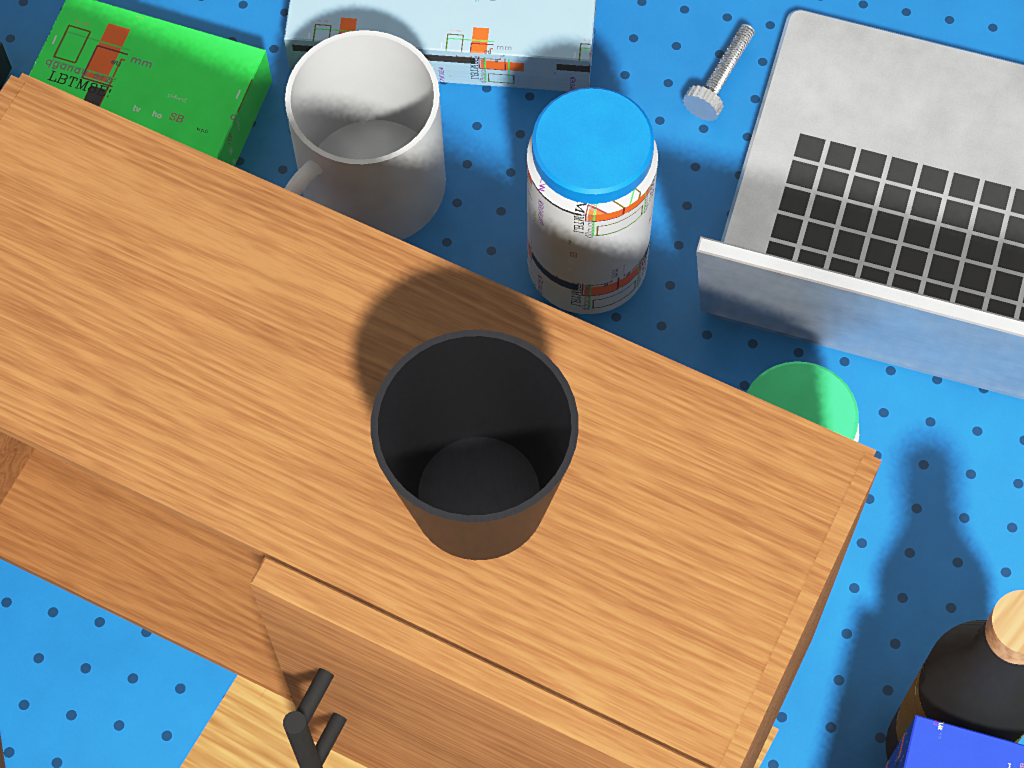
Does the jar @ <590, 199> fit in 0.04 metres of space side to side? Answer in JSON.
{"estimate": false}
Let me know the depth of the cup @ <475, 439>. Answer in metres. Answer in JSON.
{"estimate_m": 1.00}
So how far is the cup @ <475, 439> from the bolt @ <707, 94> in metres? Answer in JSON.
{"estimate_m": 0.43}
